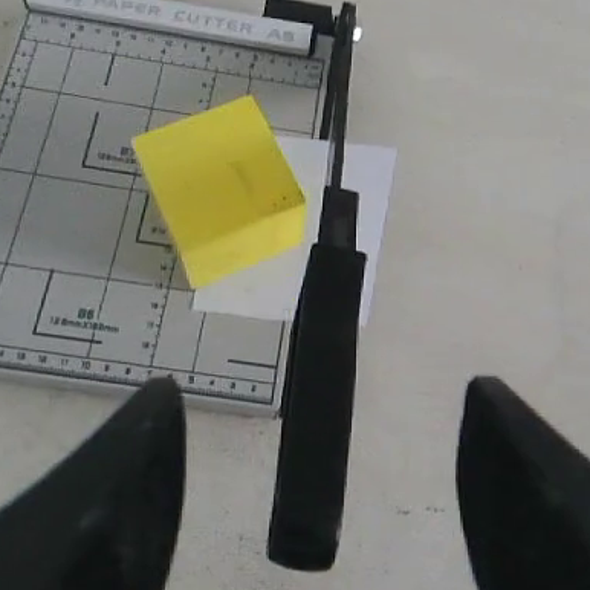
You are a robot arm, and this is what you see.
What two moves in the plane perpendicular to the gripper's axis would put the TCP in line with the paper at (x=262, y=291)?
Left 3.1 cm and down 9.2 cm

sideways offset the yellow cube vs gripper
Left 4.3 cm

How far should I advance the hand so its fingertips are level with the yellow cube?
About 22.2 cm

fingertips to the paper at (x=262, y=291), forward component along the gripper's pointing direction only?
About 24.8 cm

